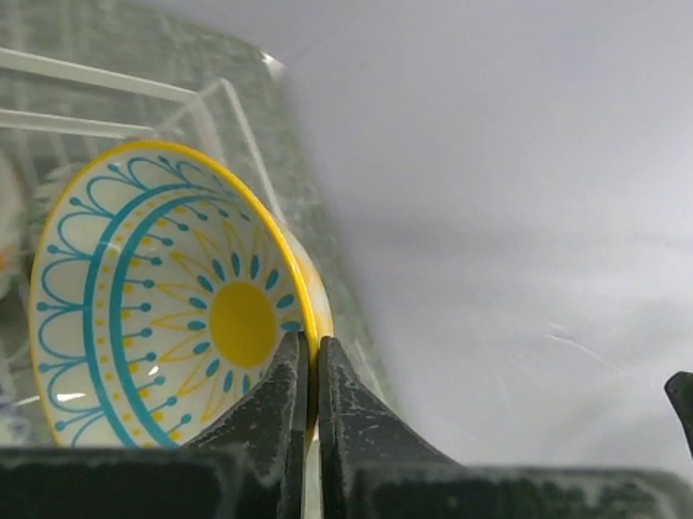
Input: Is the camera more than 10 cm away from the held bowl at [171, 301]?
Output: Yes.
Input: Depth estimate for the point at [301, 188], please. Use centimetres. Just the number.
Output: 69.9
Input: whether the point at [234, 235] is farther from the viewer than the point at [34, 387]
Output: No.
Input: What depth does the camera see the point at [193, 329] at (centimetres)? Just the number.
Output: 20.1
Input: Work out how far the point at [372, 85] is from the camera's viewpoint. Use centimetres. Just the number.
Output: 73.5
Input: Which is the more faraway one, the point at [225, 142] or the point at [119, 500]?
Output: point at [225, 142]
